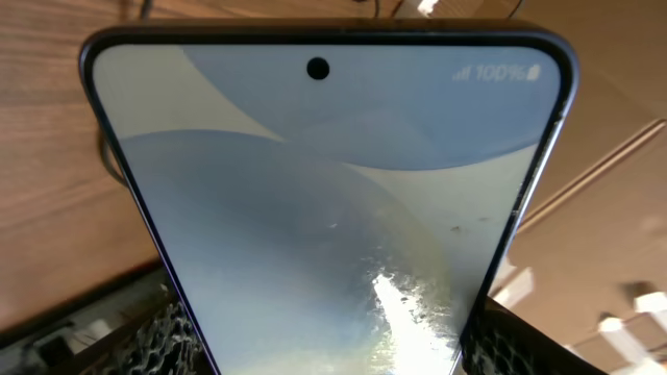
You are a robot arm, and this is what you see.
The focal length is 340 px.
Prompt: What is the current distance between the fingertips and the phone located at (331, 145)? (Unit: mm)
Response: My estimate: 55 millimeters.

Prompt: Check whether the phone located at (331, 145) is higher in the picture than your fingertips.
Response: Yes.

